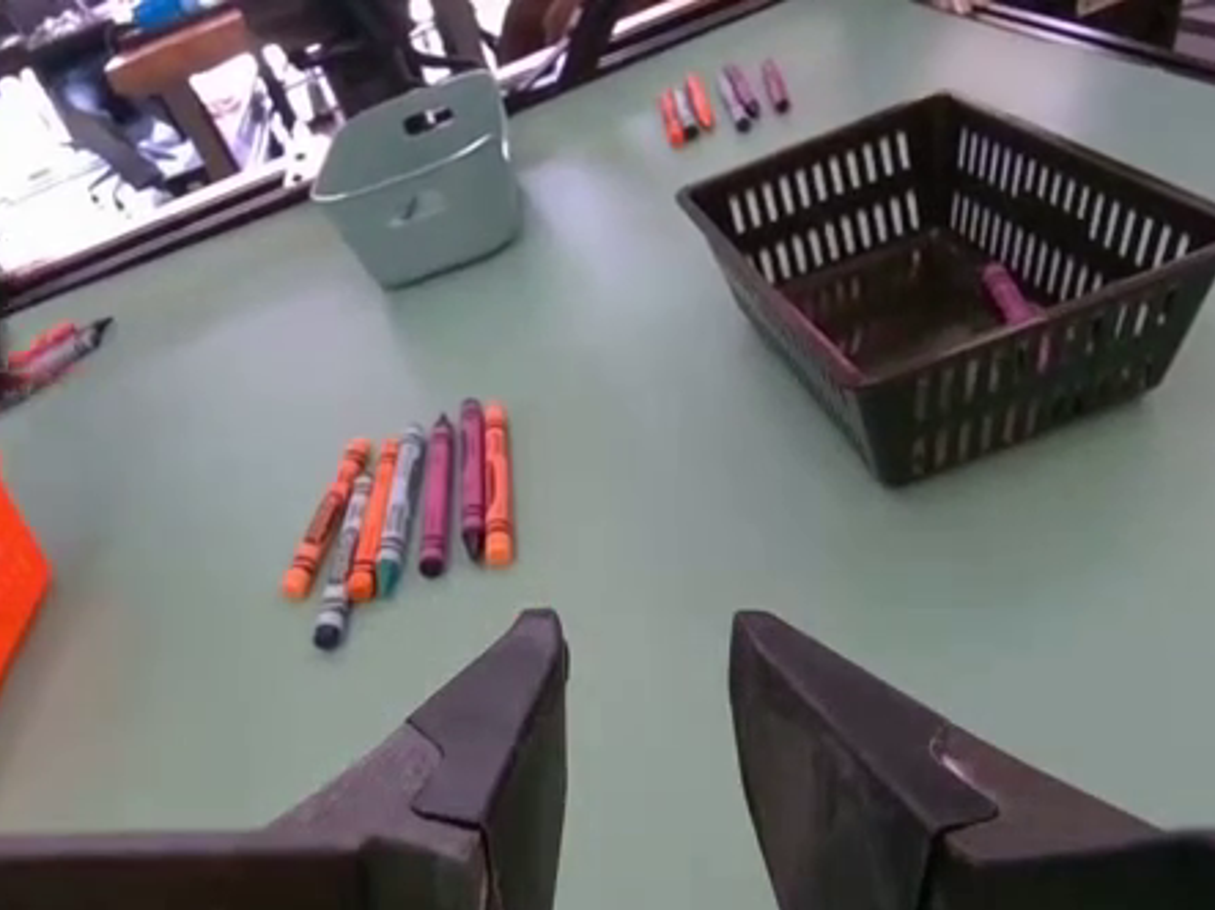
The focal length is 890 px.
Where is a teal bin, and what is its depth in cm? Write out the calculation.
Location: (412, 187)
Edge pixels: (330, 218), (510, 151)
Apparent size = √((510 - 330)² + (218 - 151)²) = 192 px
True size ≈ 9.8 cm
Depth = focal length · true size / apparent size = 890 · 9.8 / 192 = 45.4 cm
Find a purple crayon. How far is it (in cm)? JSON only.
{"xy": [437, 475], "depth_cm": 33.0}
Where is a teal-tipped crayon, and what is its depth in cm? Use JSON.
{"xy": [333, 601], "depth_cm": 29.4}
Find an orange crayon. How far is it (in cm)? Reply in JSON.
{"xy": [311, 552], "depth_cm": 31.6}
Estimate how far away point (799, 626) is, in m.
0.24
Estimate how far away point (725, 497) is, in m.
0.28
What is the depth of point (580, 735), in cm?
23.0
